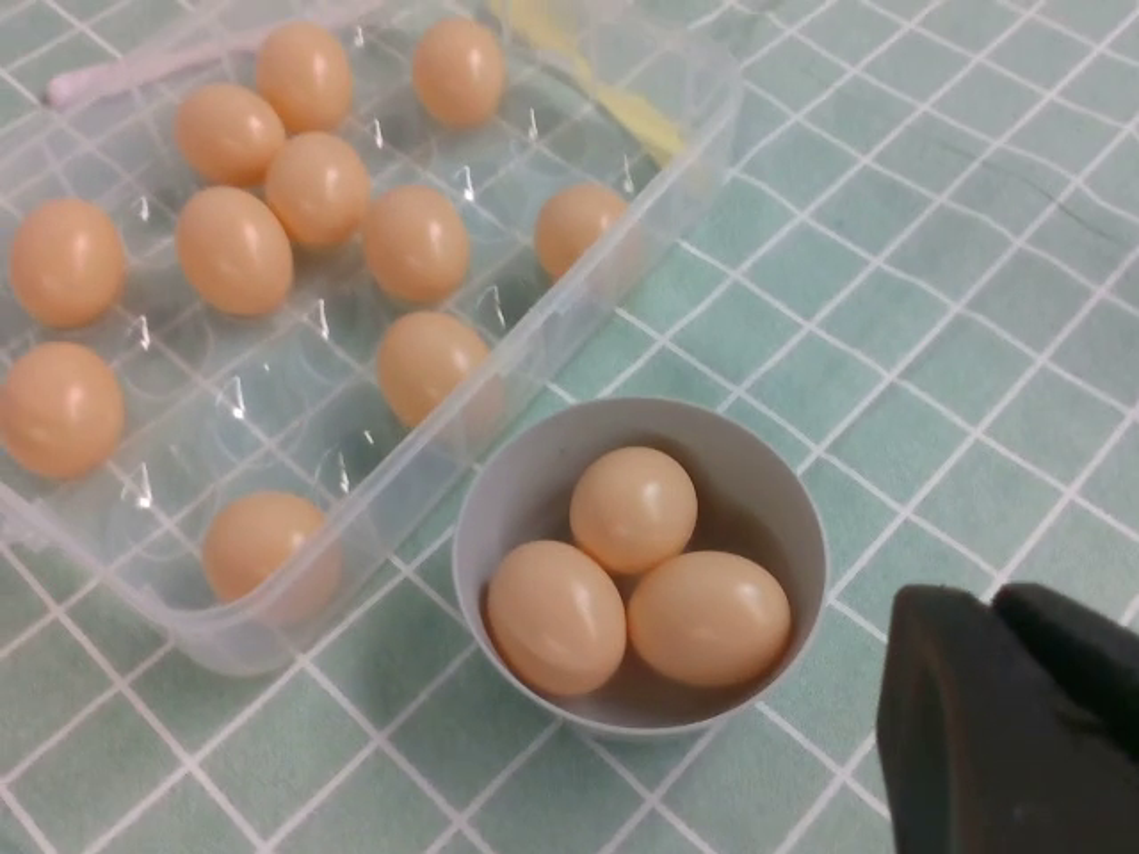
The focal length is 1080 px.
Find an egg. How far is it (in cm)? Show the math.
Location: (556, 609)
Opposite edges: (556, 541), (556, 694)
Span in the image = 694 - 541 = 153 px
Real span ~ 4.9 cm
Depth = focal length * real span / span in the image = 1080 * 4.9 / 153 = 34.6 cm
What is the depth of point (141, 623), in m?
0.38
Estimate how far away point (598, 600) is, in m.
0.34
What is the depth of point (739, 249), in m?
0.46
